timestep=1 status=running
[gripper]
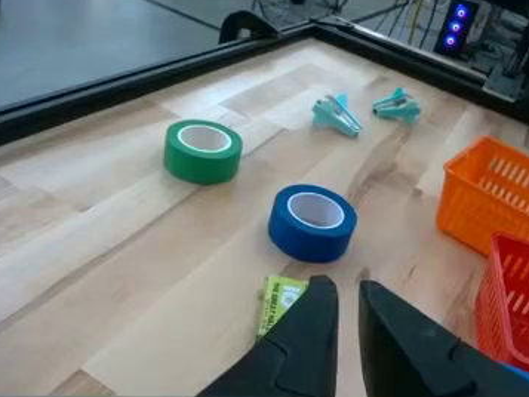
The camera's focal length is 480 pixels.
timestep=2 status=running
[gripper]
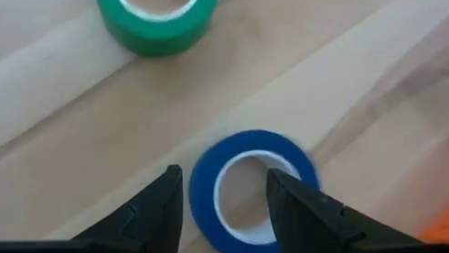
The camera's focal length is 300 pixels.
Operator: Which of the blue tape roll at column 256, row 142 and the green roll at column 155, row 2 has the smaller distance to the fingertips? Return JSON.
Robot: {"answer": "blue tape roll"}
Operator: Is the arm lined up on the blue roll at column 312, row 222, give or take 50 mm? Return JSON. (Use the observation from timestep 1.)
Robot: {"answer": false}
